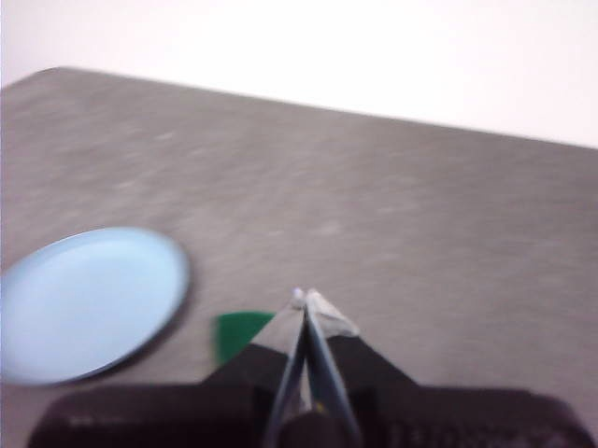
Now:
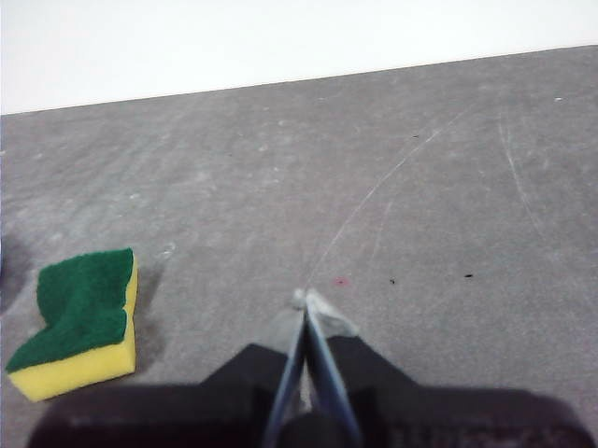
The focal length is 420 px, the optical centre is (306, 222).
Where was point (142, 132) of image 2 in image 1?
[283, 150]
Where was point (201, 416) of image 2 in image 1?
on the gripper
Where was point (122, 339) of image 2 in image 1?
hidden
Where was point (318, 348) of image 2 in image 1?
on the gripper
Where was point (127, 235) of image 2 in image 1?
[269, 280]
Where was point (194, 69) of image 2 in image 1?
[337, 89]
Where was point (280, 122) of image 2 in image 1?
[408, 180]
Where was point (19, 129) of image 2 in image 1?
[176, 108]
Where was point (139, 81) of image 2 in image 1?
[285, 86]
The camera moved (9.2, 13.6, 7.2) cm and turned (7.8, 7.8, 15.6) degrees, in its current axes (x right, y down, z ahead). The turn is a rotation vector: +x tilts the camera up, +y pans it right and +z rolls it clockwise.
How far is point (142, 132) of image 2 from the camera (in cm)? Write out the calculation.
In image 1: (283, 150)
Lens distortion: small
Without the rotation = (283, 150) rotated by (-7.8, -7.8, -15.6) degrees = (215, 223)
Shift in y = 223 - 132 = 91 px
Pixels from centre = 223 - 222 = 1 px
Depth = (focal length × move down - pixels from centre × move ahead) / shift = (420 × 13.6 - 1 × 7.2) / 91 = (5712 - 7.2) / 91 = 5704.8 / 91 = 62.7 cm
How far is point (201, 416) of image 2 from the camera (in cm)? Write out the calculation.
In image 1: it moves with the camera, so can't triangulate
Depth by eye ≈ 5.3 cm
